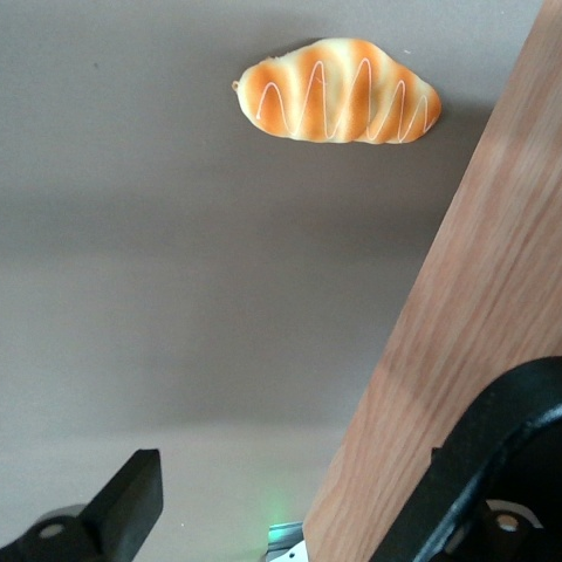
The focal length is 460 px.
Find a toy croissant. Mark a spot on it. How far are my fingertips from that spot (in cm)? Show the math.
Where the fingertips would meet: at (291, 433), depth: about 16.3 cm
Toy croissant: at (336, 90), depth: about 27.2 cm
Forward = object depth - fingertip depth = 27.2 - 16.3 = 10.9 cm
Right of the fingertips: about 1.9 cm
Down from the fingertips: about -17.1 cm
Distance = sqrt(forward^2 + right^2 + down^2) = sqrt(10.9^2 + 1.9^2 + (-17.1)^2) = 20.4 cm
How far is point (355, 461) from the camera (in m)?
0.214
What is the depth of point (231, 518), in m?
0.555
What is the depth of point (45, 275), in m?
0.334
